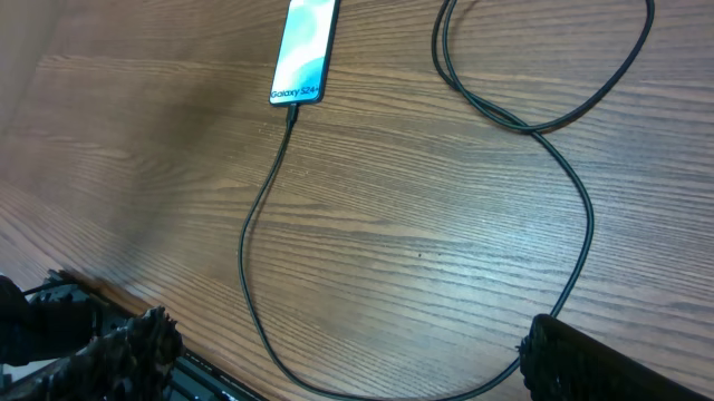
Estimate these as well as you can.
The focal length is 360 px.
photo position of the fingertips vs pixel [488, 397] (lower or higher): Higher.
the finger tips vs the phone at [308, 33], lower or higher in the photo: Lower.
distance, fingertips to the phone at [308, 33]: 17.2 inches.
